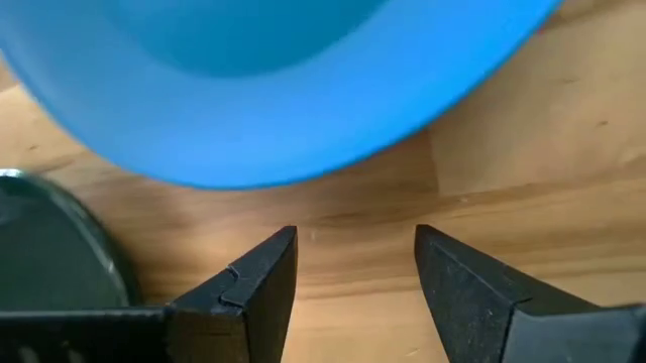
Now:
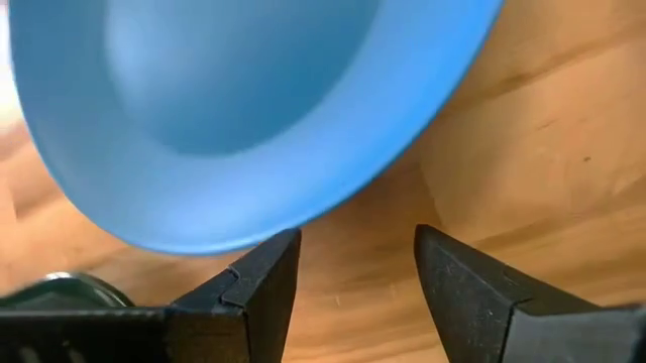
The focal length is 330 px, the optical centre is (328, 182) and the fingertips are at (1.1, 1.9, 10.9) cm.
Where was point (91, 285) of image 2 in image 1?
[46, 190]
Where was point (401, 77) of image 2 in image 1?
out of view
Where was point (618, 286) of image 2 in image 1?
[602, 254]
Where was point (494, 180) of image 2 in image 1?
[499, 133]
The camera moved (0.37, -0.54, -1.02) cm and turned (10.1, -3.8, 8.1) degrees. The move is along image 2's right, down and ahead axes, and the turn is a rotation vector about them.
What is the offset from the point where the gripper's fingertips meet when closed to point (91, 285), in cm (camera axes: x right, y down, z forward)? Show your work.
Same point in image 1: (46, 190)
Lens distortion: small
Corrected for the turn = (46, 190) rotated by (-10.1, 3.8, -8.1) degrees = (82, 285)
Disparity in x = 82 − 91 = -9 px, too small to triangulate
Depth ≈ 16.4 cm
Right of the camera ≈ -12.0 cm
Down from the camera ≈ 5.2 cm
Offset = (right, down, depth) − fingertips = (-12.0, 5.2, 16.4) − (1.1, 1.9, 10.9) = (-13.1, 3.3, 5.5) cm
Between the fingers? no
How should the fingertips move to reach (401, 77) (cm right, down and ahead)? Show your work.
Same point in image 1: out of view, so can't triangulate
Depth ≈ 11.2 cm
Right of the camera = (x − centre x) × depth ÷ focal length = (401 − 328) × 11.2 ÷ 330 = 2.5 cm
Down from the camera = (y − centre y) × depth ÷ focal length = (77 − 182) × 11.2 ÷ 330 = -3.6 cm
Offset = (right, down, depth) − fingertips = (2.5, -3.6, 11.2) − (1.1, 1.9, 10.9) = (1.4, -5.5, 0.3) cm
Between the fingers? no
